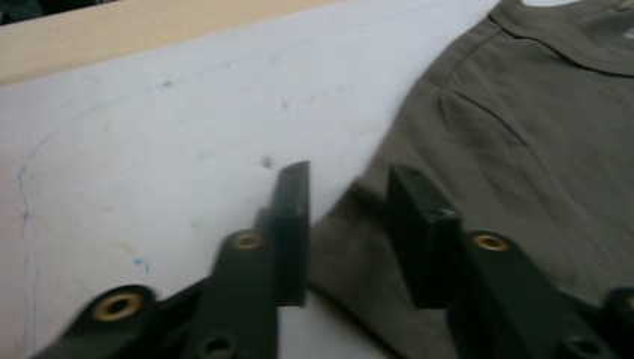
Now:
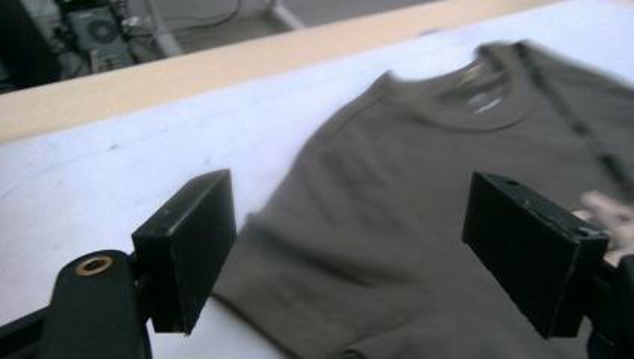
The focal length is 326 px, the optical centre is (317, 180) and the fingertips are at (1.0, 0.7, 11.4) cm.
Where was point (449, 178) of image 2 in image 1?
[611, 139]
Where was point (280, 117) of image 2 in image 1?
[374, 51]
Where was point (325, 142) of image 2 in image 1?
[438, 85]
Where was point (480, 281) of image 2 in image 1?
out of view
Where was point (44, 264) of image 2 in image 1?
[95, 229]
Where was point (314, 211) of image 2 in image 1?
[432, 177]
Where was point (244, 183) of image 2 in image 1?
[335, 136]
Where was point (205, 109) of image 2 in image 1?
[275, 39]
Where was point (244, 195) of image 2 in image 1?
[336, 152]
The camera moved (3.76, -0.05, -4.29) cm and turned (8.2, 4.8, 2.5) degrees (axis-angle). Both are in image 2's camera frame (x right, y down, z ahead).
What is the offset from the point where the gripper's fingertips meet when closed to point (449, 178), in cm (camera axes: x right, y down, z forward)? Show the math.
Match in image 1: (611, 139)
Lens distortion: small
Corrected for the turn = (611, 139) rotated by (-8.2, -4.8, -2.5) degrees = (561, 176)
Shift in x = 561 - 449 = 112 px
Pixels from centre = 561 - 317 = 244 px
Depth = (focal length · move right - pixels from centre · move ahead) / shift = (326 · 3.76 - 244 · (-4.29)) / 112 = (1225.76 - (-1046.76)) / 112 = 2272.52 / 112 = 20.3 cm
Right of the camera = (x - centre x) · depth / focal length = (449 - 317) · 20.3 / 326 = 8.2 cm
Down from the camera = (y - centre y) · depth / focal length = (178 - 180) · 20.3 / 326 = -0.1 cm
Offset = (right, down, depth) - fingertips = (8.2, -0.1, 20.3) - (1.0, 0.7, 11.4) = (7.2, -0.8, 8.9) cm
Is that point where the fingertips would close? no
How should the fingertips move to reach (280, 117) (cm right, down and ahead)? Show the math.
Match in image 1: (374, 51)
Lens distortion: small
Corrected for the turn = (374, 51) rotated by (-8.2, -4.8, -2.5) degrees = (340, 102)
Shift in x = 340 - 280 = 60 px
Pixels from centre = 340 - 317 = 23 px
Depth = (focal length · move right - pixels from centre · move ahead) / shift = (326 · 3.76 - 23 · (-4.29)) / 60 = (1225.76 - (-98.67)) / 60 = 1324.43 / 60 = 22.1 cm
Right of the camera = (x - centre x) · depth / focal length = (280 - 317) · 22.1 / 326 = -2.5 cm
Down from the camera = (y - centre y) · depth / focal length = (117 - 180) · 22.1 / 326 = -4.3 cm
Offset = (right, down, depth) - fingertips = (-2.5, -4.3, 22.1) - (1.0, 0.7, 11.4) = (-3.5, -5.0, 10.7) cm
Is that point where the fingertips would close? no
